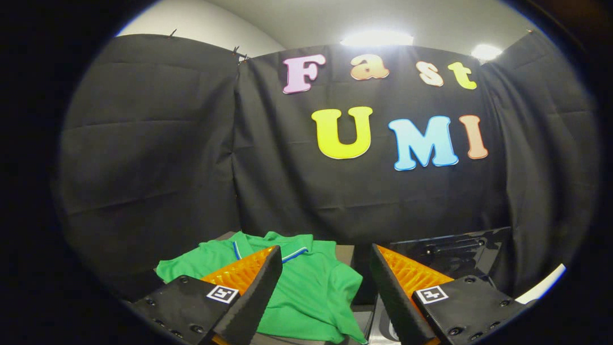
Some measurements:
which one is more distant the point at (370,83) or the green polo shirt at pixel (304,292)
A: the green polo shirt at pixel (304,292)
B: the point at (370,83)
Answer: B: the point at (370,83)
From this vantage point, how far off is the point at (220,134)?
A: 0.568 meters
B: 0.979 meters
Answer: B: 0.979 meters
I'd like the distance from the camera to the point at (363,40).
A: 9.889 meters
B: 2.106 meters
C: 0.972 meters
D: 4.564 meters
Answer: B: 2.106 meters
Which is at a greater distance from the camera, the point at (447,171) or the point at (358,39)?
A: the point at (447,171)
B: the point at (358,39)
Answer: B: the point at (358,39)
Is the point at (280,59) more in the foreground than the point at (249,274)?
A: No
B: Yes
Answer: A: No
